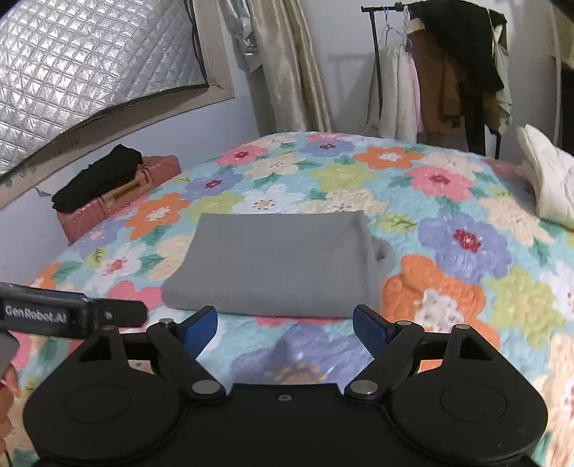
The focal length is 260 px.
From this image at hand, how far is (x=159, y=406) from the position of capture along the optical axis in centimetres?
4.7

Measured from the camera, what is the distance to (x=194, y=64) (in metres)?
0.933

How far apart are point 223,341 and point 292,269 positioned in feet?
0.391

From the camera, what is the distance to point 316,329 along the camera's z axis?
10.69 inches

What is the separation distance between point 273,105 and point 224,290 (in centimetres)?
110.9

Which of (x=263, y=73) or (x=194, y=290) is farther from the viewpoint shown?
(x=263, y=73)

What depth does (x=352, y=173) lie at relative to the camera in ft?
1.833

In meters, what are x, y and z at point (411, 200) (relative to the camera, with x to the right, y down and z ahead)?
(0.222, -0.088, 0.426)

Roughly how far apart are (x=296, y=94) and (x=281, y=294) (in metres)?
1.125

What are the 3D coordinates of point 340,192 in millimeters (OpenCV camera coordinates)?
(108, -112, 498)

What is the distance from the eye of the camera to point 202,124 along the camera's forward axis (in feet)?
3.679

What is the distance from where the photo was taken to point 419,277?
0.291m

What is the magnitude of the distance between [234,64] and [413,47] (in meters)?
0.877

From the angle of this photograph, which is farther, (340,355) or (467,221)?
(467,221)

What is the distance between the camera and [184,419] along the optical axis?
46 millimetres

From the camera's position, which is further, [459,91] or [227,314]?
[459,91]

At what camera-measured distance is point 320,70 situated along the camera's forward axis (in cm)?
120.3

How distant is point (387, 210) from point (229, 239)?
26.0 centimetres

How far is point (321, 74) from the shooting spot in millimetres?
1221

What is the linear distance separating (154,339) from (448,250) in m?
0.359

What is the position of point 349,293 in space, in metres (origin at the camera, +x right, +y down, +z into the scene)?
(0.071, 0.045, 0.283)

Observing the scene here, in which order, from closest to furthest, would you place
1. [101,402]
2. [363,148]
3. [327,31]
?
[101,402] < [363,148] < [327,31]

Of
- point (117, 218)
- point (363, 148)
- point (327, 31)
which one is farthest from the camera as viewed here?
point (327, 31)
